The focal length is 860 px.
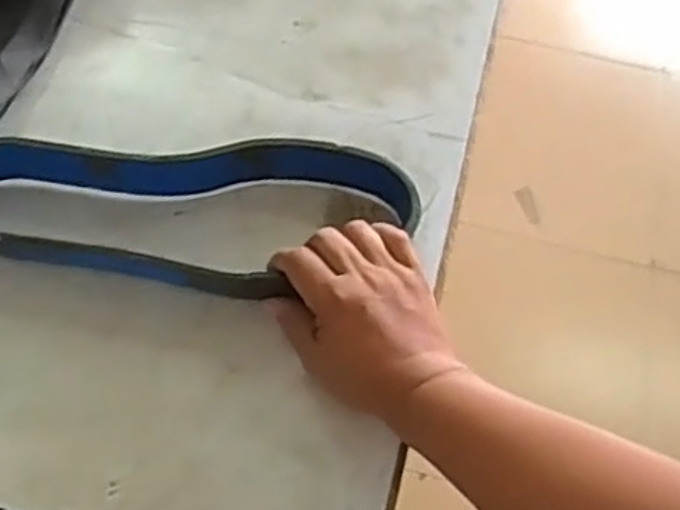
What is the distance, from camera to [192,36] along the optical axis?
2.240ft

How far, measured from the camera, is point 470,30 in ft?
2.287

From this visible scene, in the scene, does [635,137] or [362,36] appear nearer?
[362,36]

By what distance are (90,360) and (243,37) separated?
0.962ft

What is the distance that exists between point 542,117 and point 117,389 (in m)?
1.321

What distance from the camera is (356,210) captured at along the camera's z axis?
2.031 ft

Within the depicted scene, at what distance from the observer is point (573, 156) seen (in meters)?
1.720

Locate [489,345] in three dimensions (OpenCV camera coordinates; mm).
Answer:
(305, 184, 1763)

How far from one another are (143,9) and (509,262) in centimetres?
114.8

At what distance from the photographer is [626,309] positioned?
1.625 metres

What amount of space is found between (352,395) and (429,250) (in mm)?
137

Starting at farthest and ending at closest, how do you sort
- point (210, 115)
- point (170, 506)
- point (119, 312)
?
point (210, 115)
point (119, 312)
point (170, 506)

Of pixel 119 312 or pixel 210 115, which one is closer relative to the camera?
pixel 119 312

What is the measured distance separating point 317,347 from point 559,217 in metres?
1.276

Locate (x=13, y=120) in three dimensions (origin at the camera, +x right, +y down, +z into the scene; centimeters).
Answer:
(-23.4, -9.6, 61.3)

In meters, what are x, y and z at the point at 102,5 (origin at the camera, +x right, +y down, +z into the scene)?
(-0.190, -0.199, 0.686)

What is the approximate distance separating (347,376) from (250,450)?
0.077m

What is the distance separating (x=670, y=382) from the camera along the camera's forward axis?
1.627 m

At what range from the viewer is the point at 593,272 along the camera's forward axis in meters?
1.632

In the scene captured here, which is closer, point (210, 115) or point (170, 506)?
point (170, 506)

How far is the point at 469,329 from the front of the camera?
1.763 m

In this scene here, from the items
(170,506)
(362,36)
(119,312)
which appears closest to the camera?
(170,506)

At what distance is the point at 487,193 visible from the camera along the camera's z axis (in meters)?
1.711
